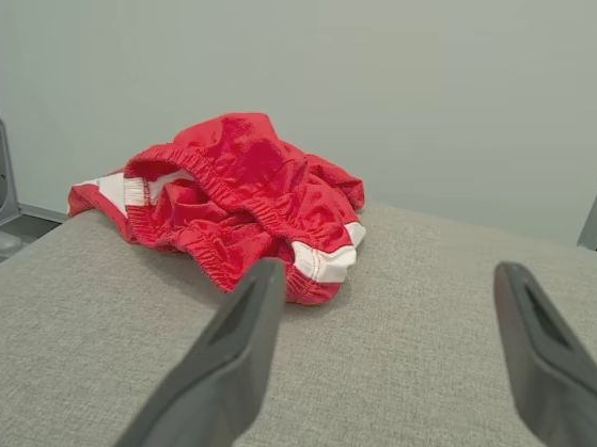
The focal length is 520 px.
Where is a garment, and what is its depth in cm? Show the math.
Position in the image: (222, 196)
Edges: (142, 152), (355, 257)
Apparent span = √((355 - 142)² + (257 - 152)²) = 237 px
True span ≈ 16.8 cm
Distance = focal length · true span / apparent span = 520 · 16.8 / 237 = 36.9 cm
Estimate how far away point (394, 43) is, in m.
0.717
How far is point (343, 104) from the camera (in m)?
0.767
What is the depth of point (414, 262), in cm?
40.1
